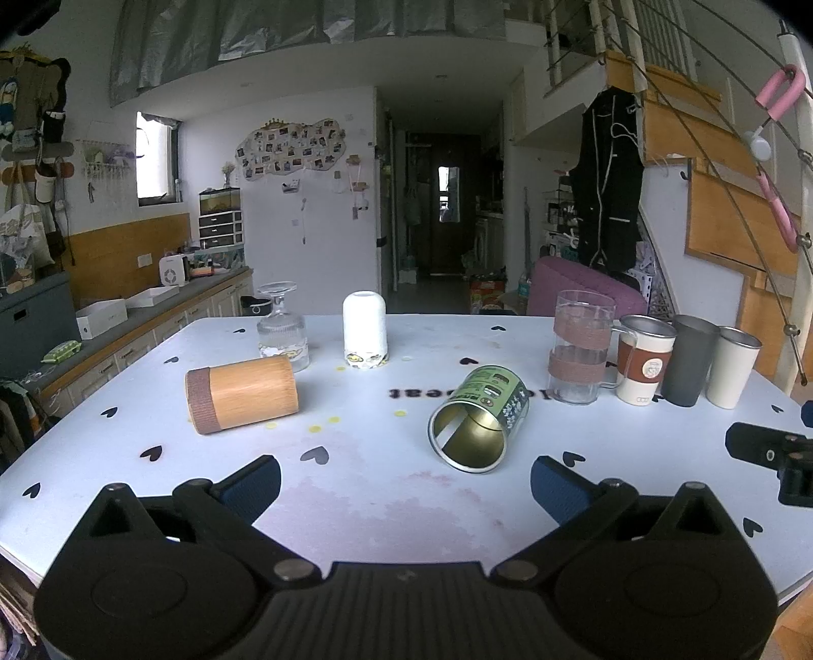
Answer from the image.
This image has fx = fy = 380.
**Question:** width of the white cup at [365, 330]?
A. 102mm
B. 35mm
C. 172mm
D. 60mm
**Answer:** D

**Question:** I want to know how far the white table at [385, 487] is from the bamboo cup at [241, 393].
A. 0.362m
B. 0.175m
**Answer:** B

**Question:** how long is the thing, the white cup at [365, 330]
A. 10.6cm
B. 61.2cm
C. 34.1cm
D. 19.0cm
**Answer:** A

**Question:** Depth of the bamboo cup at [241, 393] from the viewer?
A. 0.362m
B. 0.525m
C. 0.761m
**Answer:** A

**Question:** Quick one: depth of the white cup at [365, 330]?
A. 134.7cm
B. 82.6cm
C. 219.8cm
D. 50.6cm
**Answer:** D

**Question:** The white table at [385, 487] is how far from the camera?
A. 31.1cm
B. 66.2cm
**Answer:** A

